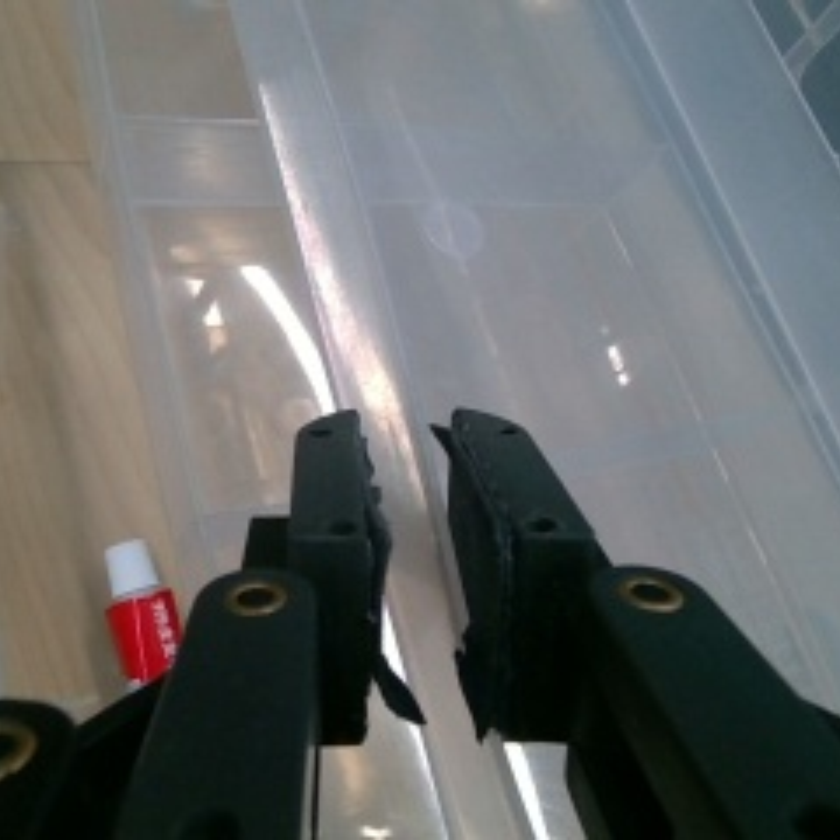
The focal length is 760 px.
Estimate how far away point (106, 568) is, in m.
0.254
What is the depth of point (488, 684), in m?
0.080
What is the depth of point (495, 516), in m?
0.081
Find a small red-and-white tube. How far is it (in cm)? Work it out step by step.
Location: (145, 621)
Edges: (110, 619), (174, 601)
Size in pixels = sqrt((174 - 110)^2 + (619 - 601)^2) = 66 px
Physical size ≈ 2.0 cm
Depth = focal length * physical size / size in pixels = 760 * 2.0 / 66 = 23.0 cm
